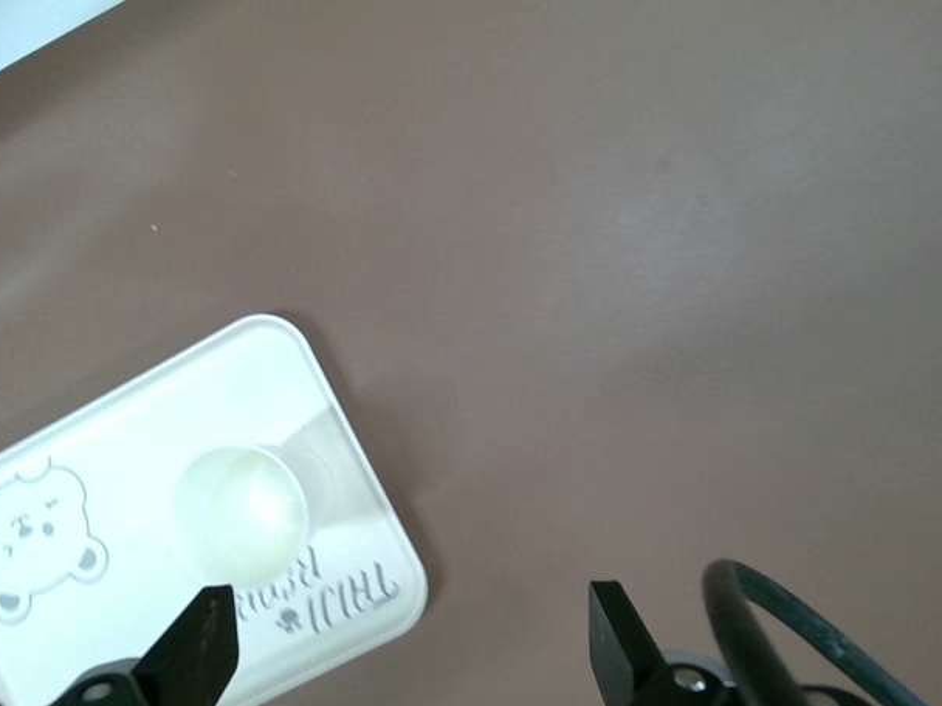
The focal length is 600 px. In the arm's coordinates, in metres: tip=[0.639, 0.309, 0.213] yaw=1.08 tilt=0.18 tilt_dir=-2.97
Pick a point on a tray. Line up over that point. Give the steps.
Tray: at (138, 449)
Going straight down, the gripper lands at: (471, 478)
Gap right in the image ~ -0.217 m
Gap up in the image ~ 0.020 m
Image right, in the arm's axes = (cos(yaw), sin(yaw)) = (cos(1.08), sin(1.08)) = (0.471, 0.882)
Image up, in the arm's axes = (-sin(yaw), cos(yaw)) = (-0.882, 0.471)
Move = gap right * image right + gap up * image up = -0.217 * (0.471, 0.882) + 0.020 * (-0.882, 0.471) = (-0.120, -0.182) m
Goal = tip + move = (0.639, 0.309) + (-0.120, -0.182) = (0.519, 0.127) m
Distance to move = sqrt((-0.120)**2 + (-0.182)**2) = 0.218 m
Lined up before the move (within 0.02 m)? 0.218 >= 0.02, so no
